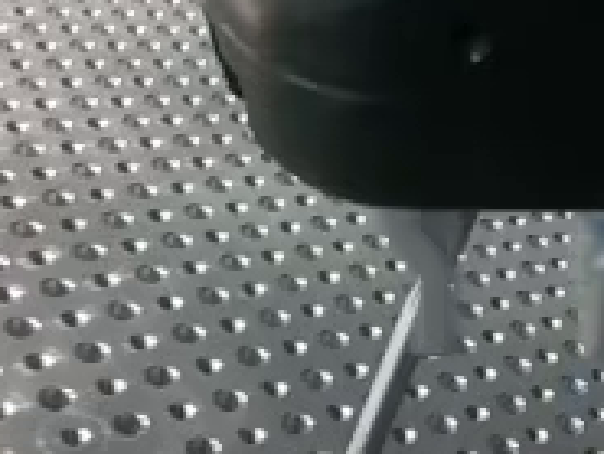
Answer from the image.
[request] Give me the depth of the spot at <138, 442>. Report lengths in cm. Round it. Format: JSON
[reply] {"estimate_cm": 26}
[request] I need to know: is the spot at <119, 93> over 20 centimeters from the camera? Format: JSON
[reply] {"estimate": true}
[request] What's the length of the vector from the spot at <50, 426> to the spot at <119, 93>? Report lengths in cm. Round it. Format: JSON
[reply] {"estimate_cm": 18}
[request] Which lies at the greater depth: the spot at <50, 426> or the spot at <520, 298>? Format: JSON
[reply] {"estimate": "spot at <520, 298>"}
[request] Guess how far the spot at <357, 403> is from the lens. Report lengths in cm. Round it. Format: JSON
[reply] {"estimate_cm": 29}
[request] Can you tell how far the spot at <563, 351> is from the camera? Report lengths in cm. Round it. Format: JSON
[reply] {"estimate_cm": 33}
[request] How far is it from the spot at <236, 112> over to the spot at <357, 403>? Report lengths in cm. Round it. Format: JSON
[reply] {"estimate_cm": 16}
